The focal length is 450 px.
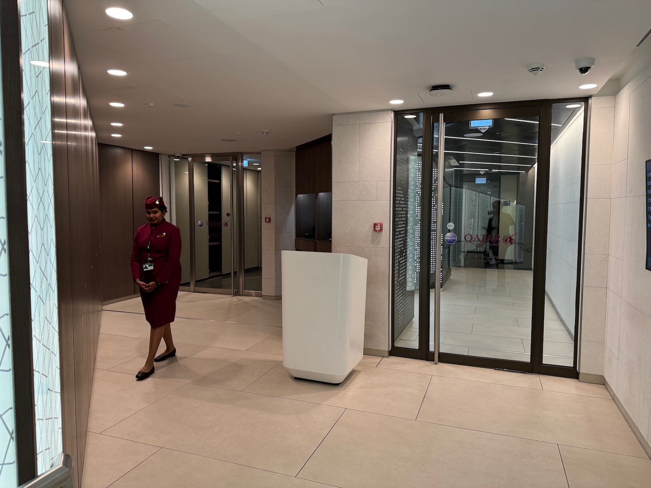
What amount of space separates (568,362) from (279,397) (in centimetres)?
285

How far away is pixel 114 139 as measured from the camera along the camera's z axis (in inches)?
273

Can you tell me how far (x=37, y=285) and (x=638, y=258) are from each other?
3.75 m

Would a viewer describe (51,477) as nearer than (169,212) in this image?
Yes

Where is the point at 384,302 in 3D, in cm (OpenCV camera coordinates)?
(65, 64, 492)

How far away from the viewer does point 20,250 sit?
1.14 metres

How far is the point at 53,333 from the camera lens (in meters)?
1.73

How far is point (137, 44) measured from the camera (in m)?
3.02

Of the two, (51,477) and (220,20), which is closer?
(51,477)

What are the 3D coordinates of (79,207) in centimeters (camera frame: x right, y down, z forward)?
(-163, -24, 298)

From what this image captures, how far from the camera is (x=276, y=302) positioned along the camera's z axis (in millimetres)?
7977

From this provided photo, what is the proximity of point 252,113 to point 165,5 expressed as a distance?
2.63 m

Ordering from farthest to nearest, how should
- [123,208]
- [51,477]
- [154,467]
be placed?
[123,208] → [154,467] → [51,477]

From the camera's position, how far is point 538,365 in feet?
14.7

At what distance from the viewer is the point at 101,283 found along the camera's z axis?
7340 millimetres

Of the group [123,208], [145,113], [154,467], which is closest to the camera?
[154,467]

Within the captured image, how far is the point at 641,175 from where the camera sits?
10.9 ft

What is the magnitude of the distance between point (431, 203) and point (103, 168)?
5514 millimetres

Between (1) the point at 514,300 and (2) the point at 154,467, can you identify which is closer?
(2) the point at 154,467

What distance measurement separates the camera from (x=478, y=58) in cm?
325

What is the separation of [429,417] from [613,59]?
296 centimetres

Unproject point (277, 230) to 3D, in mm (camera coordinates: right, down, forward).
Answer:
(-877, -238, 8195)

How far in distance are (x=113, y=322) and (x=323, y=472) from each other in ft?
15.5
